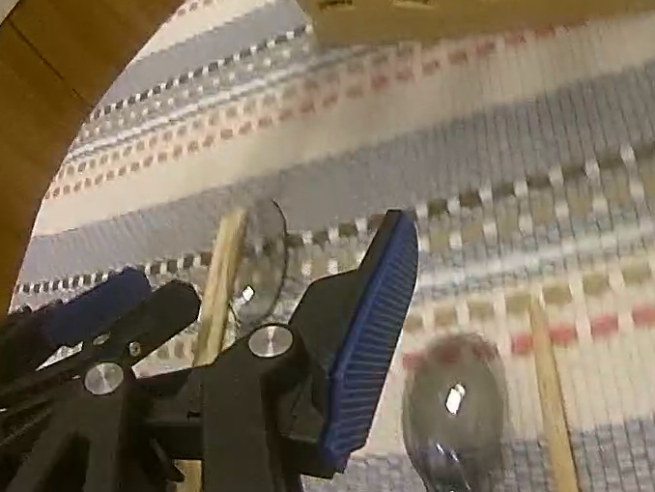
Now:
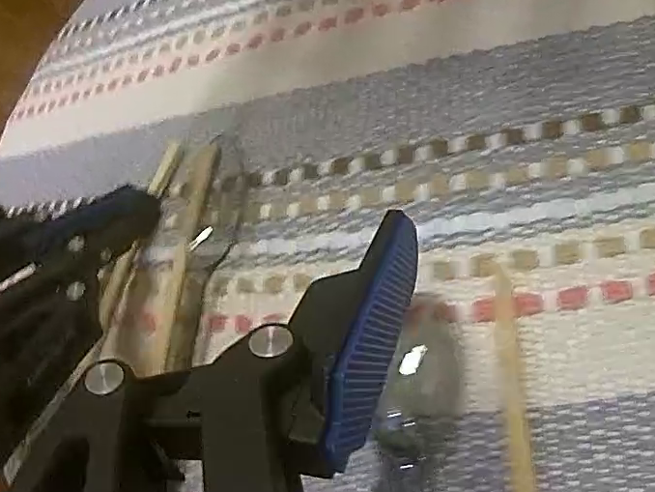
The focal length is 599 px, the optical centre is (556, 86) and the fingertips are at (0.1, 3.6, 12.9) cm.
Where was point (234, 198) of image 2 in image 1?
[274, 259]
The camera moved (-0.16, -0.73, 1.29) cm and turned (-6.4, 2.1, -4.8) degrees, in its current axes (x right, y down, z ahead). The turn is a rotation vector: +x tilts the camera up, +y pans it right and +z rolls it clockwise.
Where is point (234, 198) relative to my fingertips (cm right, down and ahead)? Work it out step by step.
Same point in image 1: (274, 259)
Lens distortion: too large to triangulate
Depth ≈ 20.6 cm
Right of the camera ≈ -12.6 cm
Down from the camera ≈ 4.3 cm
Offset = (right, down, depth) - fingertips = (-12.6, 4.3, 20.6) - (0.1, 3.6, 12.9) = (-12.7, 0.7, 7.7) cm
If I closed now, would that point be between the fingertips? no
